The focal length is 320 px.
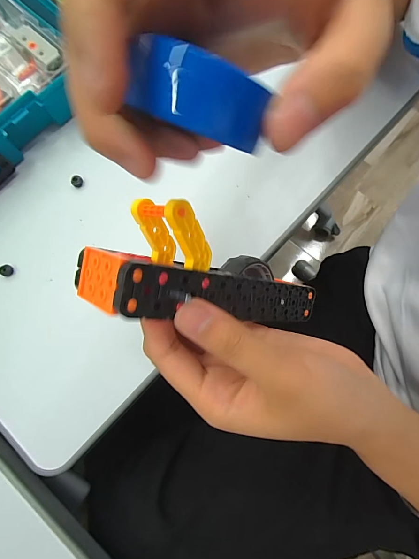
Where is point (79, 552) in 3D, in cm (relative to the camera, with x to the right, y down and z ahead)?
(-9.7, 20.5, 23.9)

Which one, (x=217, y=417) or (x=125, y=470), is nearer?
(x=217, y=417)

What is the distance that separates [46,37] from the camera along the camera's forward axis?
0.982 ft

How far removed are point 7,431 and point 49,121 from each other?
11.16 inches

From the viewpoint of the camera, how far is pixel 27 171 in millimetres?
315

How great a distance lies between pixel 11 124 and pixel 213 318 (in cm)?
27.7

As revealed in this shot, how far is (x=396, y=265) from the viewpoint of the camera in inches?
12.45

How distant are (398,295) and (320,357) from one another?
0.656 feet

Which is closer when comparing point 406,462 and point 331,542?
point 406,462

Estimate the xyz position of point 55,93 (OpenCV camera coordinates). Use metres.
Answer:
(-0.140, -0.169, 0.291)

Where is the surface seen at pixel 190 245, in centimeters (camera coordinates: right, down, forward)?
(-0.9, -1.7, 15.6)

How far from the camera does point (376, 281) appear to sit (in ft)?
1.13

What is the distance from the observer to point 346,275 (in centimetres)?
43.8

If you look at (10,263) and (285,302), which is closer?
(285,302)

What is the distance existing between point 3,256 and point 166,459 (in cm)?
24.8

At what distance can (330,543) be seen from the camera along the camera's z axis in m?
0.31

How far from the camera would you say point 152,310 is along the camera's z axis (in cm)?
14.0

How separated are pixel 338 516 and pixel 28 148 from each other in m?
0.48

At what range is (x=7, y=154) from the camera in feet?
0.98

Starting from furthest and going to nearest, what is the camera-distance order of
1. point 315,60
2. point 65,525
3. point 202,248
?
point 65,525
point 202,248
point 315,60

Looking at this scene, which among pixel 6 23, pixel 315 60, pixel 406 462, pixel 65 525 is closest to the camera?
pixel 315 60

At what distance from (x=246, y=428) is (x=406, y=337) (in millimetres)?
213

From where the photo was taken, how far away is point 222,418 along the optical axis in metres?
0.16
